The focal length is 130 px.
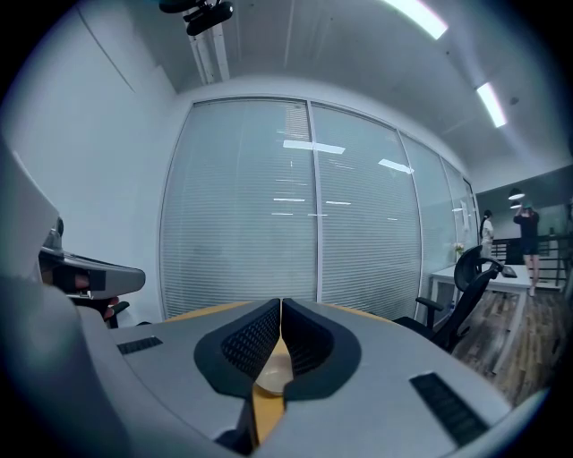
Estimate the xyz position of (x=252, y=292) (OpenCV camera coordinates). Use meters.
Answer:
(-0.203, 0.386, 0.774)

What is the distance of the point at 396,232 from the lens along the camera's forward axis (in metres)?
0.92

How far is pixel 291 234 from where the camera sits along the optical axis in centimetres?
83.1

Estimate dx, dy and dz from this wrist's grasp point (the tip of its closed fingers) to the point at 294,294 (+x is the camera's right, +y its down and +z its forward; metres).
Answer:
(0.058, 0.353, 0.694)

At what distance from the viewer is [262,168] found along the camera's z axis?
0.84 meters

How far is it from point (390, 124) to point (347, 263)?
1.60m

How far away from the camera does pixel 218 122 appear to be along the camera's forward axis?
2.745 ft

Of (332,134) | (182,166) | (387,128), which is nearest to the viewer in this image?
(182,166)

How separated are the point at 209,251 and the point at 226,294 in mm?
289

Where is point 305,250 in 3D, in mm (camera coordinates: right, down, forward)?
(123, 124, 833)

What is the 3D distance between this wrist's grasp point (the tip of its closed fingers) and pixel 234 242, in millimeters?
749

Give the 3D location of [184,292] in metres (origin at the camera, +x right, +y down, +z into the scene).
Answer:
(-0.665, 0.408, 0.723)

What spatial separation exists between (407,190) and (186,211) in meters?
1.81

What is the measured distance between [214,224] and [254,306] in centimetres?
81.3

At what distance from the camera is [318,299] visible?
0.79 meters

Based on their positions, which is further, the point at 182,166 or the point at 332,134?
the point at 332,134

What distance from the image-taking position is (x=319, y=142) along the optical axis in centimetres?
90.5

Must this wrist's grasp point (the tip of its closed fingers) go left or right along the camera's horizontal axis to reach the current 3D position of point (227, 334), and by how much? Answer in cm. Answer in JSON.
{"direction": "left", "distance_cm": 2.2}

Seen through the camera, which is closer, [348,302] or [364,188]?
[348,302]

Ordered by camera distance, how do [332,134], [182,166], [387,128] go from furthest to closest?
[387,128], [332,134], [182,166]

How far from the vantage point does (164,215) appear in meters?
0.74

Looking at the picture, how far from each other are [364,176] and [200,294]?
144.2 cm

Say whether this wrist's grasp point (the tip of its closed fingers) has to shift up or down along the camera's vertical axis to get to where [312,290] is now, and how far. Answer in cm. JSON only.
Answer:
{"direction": "down", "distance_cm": 33.3}

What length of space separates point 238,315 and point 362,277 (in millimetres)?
993

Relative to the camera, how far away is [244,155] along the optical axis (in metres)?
0.84

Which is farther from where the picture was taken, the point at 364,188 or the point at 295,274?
the point at 364,188

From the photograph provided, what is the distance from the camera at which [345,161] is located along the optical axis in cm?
91.6
